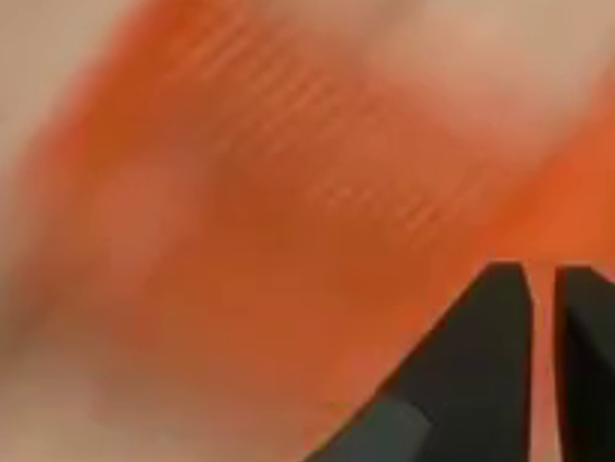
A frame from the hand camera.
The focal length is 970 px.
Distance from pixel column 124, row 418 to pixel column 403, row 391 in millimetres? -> 244 mm
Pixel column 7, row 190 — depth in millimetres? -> 324 mm
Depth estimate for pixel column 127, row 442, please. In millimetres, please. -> 305 mm
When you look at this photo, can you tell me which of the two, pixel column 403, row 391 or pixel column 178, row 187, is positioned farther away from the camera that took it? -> Pixel column 178, row 187
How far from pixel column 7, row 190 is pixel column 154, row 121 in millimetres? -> 53 mm
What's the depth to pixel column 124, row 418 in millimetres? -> 308 mm
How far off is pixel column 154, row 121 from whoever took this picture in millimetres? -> 346 mm
